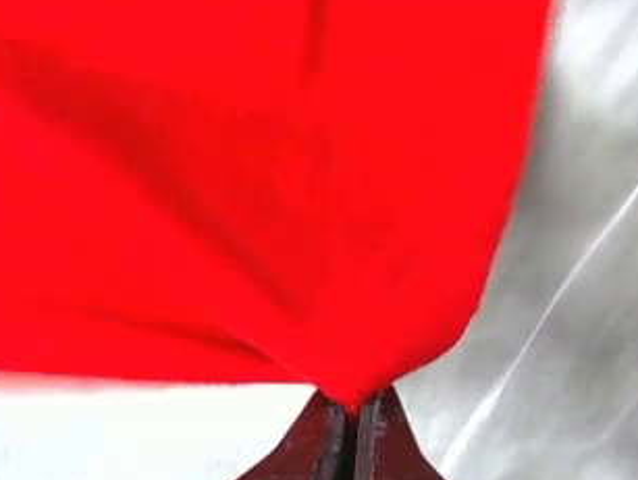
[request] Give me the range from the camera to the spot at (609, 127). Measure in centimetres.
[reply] 24.7 centimetres.
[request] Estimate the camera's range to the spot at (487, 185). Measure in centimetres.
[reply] 25.2 centimetres.
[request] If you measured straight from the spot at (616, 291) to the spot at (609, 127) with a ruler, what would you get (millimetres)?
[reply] 51 millimetres.
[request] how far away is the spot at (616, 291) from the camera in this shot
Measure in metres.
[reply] 0.249 metres.
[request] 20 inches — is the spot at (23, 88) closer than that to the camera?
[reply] Yes.
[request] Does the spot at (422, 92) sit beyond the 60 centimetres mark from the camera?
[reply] No.
